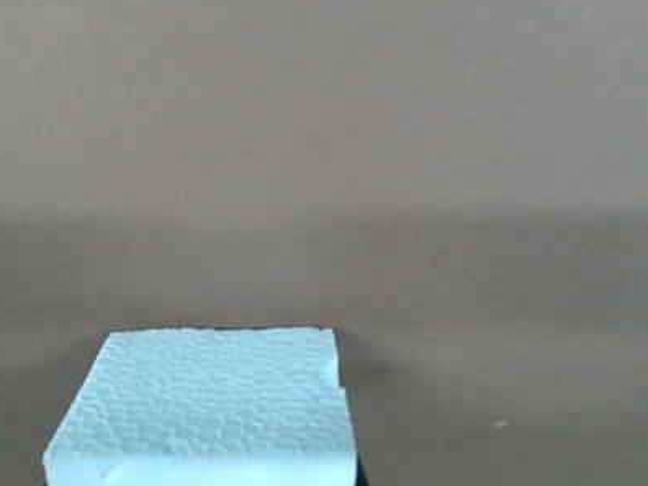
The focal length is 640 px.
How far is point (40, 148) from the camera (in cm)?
16.4
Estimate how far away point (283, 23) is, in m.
0.155
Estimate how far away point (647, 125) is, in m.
0.158
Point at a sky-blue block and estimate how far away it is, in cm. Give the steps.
Position in the image: (202, 454)
Edges: (48, 481), (354, 481)
Apparent size = 354 - 48 = 306 px
Real size ~ 5.7 cm
Depth = focal length * real size / apparent size = 640 * 5.7 / 306 = 11.9 cm
